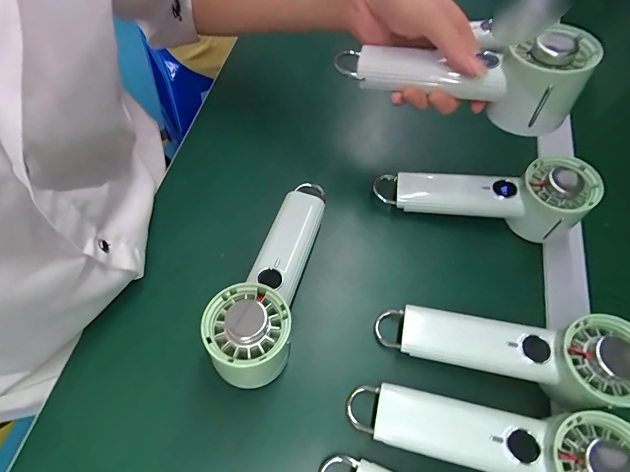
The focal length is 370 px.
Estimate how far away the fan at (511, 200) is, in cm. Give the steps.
Edges: (379, 200), (601, 178)
Actual size ≈ 22.5 cm
Size in pixels = sqrt((601 - 379)^2 + (200 - 178)^2) = 223 px
Depth = focal length * actual size / size in pixels = 370 * 22.5 / 223 = 37.3 cm
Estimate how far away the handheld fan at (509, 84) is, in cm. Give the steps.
Edges: (335, 58), (597, 65)
Actual size ≈ 21.7 cm
Size in pixels = sqrt((597 - 335)^2 + (65 - 58)^2) = 262 px
Depth = focal length * actual size / size in pixels = 370 * 21.7 / 262 = 30.6 cm
